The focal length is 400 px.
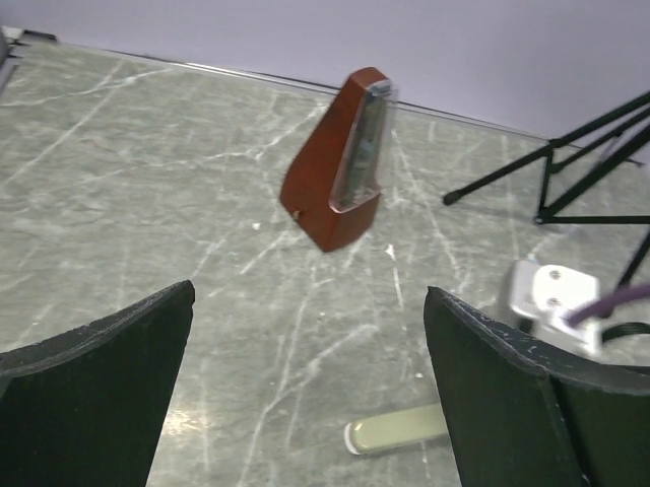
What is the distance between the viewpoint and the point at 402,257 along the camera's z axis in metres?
0.525

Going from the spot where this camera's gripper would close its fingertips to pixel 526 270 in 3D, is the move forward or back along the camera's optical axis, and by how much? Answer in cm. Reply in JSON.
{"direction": "forward", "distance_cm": 7.7}

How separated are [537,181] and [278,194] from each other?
1.550 feet

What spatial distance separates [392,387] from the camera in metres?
0.428

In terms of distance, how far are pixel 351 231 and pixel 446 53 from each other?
1.211 ft

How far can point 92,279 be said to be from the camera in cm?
40.3

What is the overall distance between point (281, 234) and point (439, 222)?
23.6 cm

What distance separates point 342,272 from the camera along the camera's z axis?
488 mm

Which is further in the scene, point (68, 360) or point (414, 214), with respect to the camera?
point (414, 214)

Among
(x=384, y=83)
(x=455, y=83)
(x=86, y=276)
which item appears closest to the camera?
(x=384, y=83)

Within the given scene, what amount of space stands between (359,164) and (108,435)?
364mm

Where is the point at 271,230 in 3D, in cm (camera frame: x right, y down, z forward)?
(-6.4, -1.9, 49.2)

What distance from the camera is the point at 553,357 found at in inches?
3.19

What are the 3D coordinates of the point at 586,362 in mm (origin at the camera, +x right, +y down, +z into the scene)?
(53, 23, 79)

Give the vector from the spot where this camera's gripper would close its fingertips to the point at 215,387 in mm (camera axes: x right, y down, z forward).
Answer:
(-98, 118, 231)

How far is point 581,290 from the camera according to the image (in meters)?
0.216

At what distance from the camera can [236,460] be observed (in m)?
0.353

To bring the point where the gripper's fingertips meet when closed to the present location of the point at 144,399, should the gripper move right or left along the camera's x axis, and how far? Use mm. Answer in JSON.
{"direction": "left", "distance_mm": 44}

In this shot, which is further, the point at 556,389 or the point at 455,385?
the point at 455,385

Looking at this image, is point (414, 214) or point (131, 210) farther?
point (414, 214)

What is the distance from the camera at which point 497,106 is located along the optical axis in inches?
28.78

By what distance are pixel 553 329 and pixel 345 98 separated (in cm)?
27.1

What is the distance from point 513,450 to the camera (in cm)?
7.8

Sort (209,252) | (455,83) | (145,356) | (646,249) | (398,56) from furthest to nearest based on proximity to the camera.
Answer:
1. (455,83)
2. (398,56)
3. (646,249)
4. (209,252)
5. (145,356)

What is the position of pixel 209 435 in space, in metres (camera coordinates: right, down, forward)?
(-0.103, 0.172, 0.358)

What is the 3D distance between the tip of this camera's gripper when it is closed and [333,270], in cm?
33.7

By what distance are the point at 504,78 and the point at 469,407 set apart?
72.4 cm
